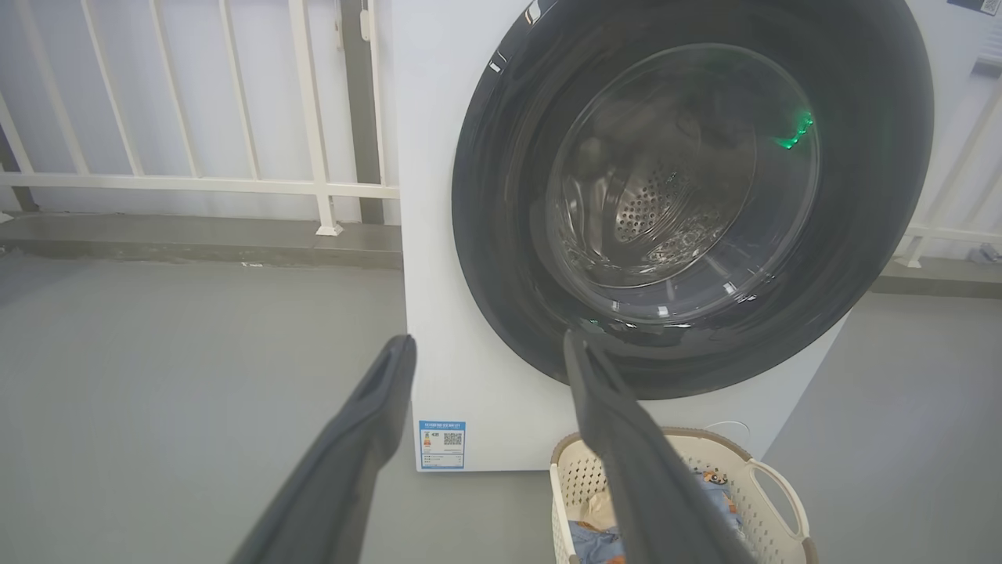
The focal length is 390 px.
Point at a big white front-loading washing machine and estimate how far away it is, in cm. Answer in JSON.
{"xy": [662, 150], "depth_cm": 42.3}
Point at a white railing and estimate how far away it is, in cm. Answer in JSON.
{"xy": [137, 181], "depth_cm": 115.7}
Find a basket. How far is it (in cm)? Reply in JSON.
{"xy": [579, 479], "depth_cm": 56.8}
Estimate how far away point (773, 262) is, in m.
0.45
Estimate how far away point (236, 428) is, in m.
0.67
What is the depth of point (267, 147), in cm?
114.5
